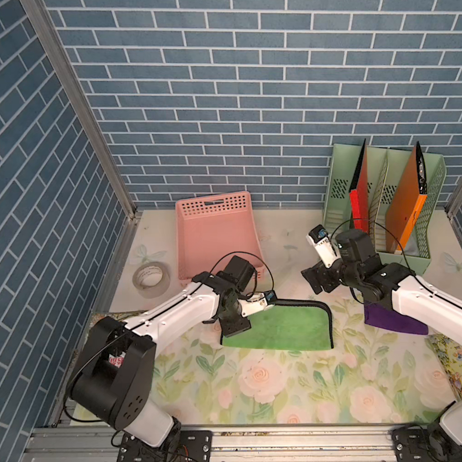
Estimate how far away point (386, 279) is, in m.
0.611
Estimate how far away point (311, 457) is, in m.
0.744
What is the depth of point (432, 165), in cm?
102.9
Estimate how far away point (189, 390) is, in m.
0.833
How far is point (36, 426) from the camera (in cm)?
78.8
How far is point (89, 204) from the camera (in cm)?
101.3
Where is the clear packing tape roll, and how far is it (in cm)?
(152, 279), 102.8 cm
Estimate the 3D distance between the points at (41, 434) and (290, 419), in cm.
57.6
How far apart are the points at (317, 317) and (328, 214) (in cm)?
40.9
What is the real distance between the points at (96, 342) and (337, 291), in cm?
49.7
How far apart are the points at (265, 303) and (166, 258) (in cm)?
44.9
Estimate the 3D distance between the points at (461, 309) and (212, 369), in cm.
61.3
